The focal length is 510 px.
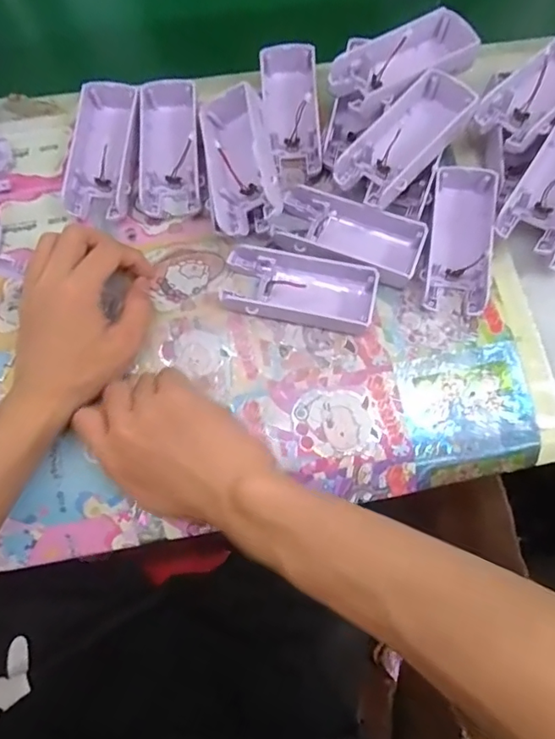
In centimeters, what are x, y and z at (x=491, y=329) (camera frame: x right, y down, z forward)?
(15.7, -3.0, 37.7)

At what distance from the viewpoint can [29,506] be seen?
35.3cm

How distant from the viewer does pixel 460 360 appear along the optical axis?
37.2 centimetres

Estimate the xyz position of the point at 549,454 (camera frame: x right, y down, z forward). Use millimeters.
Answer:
(196, 61, 370)

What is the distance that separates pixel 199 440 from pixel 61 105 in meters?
0.339

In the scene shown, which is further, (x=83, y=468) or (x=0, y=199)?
(x=0, y=199)

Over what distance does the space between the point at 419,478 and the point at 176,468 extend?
0.176 m

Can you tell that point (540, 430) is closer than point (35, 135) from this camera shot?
Yes

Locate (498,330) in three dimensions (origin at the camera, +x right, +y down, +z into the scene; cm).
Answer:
(16.2, -2.9, 37.6)

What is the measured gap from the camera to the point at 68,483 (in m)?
0.357

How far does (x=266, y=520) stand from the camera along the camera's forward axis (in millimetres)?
277

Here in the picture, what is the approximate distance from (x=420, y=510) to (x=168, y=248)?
532 millimetres

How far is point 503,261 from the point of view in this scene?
39.0cm

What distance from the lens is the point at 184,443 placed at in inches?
11.92

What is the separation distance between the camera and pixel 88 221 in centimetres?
40.6

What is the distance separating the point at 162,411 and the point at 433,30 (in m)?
0.359

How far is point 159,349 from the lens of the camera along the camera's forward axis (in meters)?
0.378

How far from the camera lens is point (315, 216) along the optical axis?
1.299ft

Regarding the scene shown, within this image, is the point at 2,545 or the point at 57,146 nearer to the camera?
the point at 2,545

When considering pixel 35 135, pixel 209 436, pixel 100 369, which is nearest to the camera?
pixel 209 436

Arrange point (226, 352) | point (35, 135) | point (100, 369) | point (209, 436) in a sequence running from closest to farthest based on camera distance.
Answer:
point (209, 436)
point (100, 369)
point (226, 352)
point (35, 135)

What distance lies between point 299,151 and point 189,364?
19.3 centimetres

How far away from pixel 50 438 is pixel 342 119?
318mm
